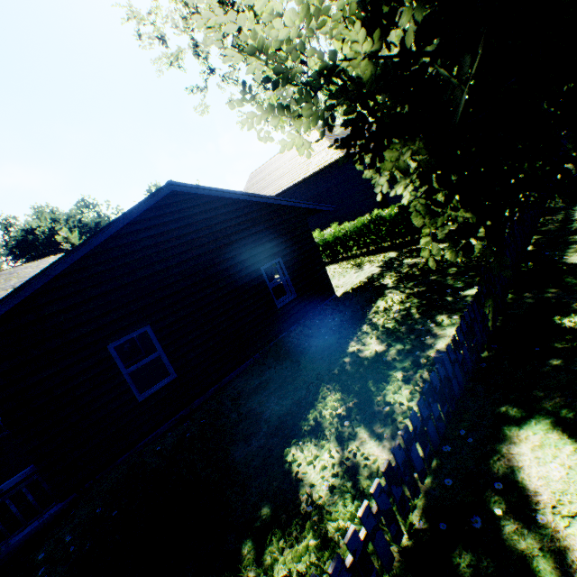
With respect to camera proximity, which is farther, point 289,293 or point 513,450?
point 289,293

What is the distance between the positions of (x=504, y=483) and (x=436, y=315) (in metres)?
4.13

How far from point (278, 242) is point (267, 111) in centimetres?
930

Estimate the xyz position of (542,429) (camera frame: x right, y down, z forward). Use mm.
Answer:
(2474, 1375, 2812)

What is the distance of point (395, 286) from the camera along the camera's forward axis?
29.9 ft

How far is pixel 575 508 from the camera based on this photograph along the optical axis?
218cm

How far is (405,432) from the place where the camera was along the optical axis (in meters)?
2.82

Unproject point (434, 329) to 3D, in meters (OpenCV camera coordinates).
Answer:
(2.94, 0.83, 5.82)

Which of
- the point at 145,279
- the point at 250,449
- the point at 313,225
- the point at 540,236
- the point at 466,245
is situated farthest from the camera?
the point at 313,225

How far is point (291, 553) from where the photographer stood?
2994 mm

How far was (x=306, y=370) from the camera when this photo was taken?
6371 mm

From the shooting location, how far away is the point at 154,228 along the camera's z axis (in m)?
7.82

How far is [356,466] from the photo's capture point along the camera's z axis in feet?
11.6

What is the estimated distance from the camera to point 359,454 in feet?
12.2

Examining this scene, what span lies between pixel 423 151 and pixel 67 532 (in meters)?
7.62

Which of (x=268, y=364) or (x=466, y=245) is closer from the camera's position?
(x=466, y=245)

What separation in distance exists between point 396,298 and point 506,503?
5922 mm

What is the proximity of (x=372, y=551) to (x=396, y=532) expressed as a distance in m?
0.30

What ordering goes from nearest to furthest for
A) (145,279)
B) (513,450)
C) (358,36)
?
(358,36) < (513,450) < (145,279)

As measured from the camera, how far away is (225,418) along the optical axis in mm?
5848

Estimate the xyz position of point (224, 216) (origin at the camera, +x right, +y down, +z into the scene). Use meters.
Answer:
(-2.07, -2.30, 9.25)

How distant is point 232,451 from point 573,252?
328 inches

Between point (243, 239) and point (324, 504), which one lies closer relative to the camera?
point (324, 504)
